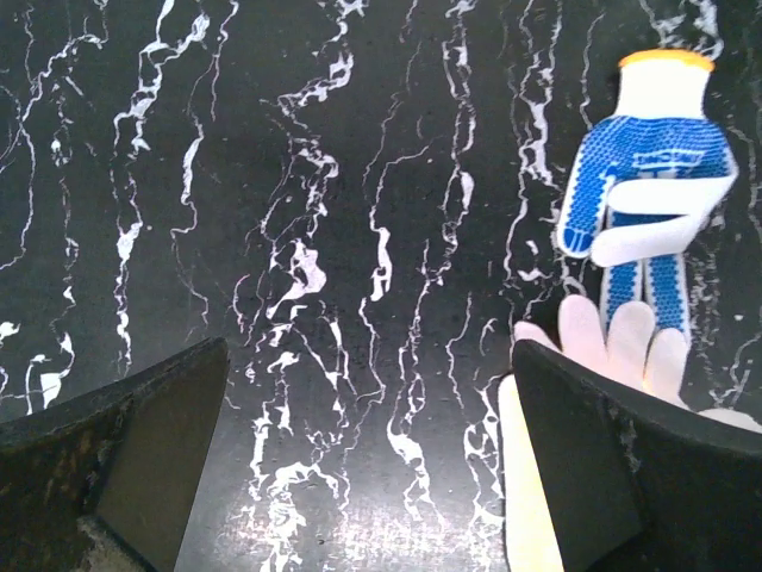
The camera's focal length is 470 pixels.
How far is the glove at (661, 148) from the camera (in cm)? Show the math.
Real span: about 20.6 cm
Endpoints: (611, 320), (689, 52)
Span in pixels = sqrt((689 - 611)^2 + (320 - 52)^2) = 279 px
Depth = focal length * real span / span in pixels = 470 * 20.6 / 279 = 34.7 cm
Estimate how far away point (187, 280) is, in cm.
32.4
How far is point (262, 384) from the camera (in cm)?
32.3
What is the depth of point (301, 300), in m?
0.328
